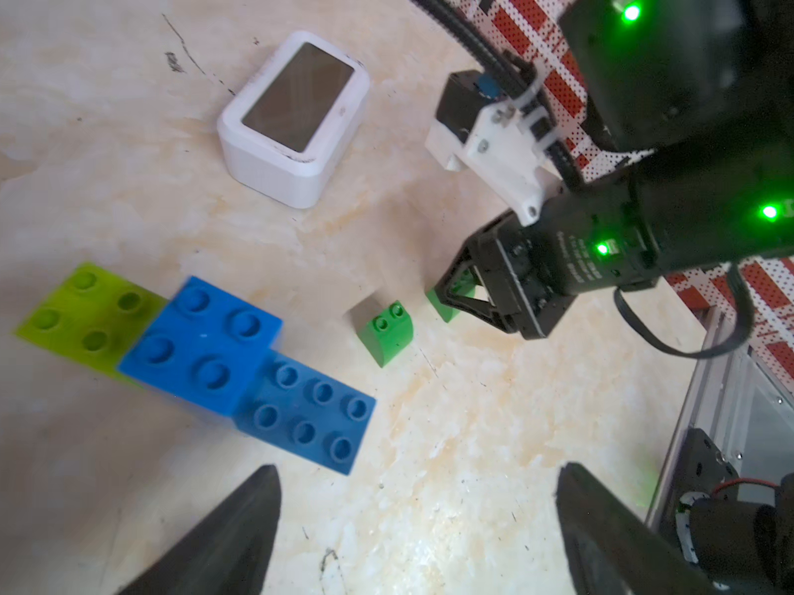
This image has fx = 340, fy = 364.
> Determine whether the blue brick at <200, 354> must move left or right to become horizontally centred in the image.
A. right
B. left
A
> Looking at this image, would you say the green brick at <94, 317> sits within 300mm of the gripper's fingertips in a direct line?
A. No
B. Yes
B
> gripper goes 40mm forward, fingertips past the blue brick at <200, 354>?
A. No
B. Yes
B
